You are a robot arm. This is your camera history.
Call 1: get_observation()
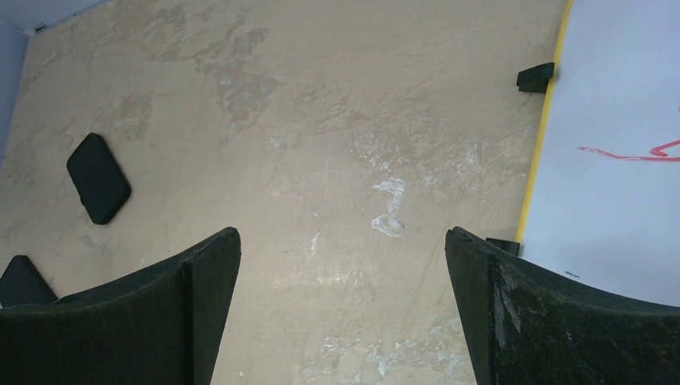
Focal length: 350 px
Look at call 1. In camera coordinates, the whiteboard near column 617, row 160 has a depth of 8.4 in.
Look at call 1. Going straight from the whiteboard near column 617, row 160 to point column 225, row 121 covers 16.3 in.
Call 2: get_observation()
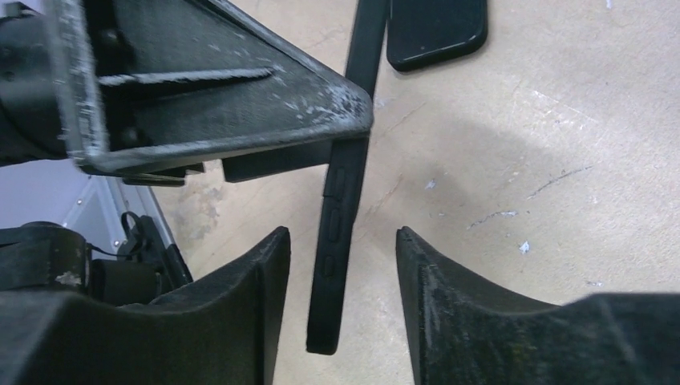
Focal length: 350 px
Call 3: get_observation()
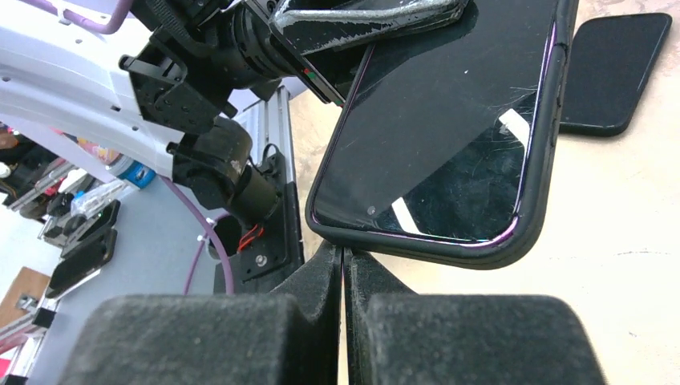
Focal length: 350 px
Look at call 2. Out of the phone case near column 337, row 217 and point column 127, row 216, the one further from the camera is point column 127, row 216.
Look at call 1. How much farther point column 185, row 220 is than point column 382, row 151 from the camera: 3.4 in.
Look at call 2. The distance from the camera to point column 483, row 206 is 8.6 in.
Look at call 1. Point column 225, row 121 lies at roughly 17.9 in from the camera.
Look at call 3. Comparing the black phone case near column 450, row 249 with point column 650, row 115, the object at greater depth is point column 650, row 115.
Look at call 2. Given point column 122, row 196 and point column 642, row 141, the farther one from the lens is point column 122, row 196.
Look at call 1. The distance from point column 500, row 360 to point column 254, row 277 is 13.0 in.
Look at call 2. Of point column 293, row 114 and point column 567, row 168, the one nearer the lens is point column 293, row 114.
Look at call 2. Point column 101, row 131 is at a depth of 3.7 in.
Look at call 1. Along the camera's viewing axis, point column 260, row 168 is 16.4 in out.
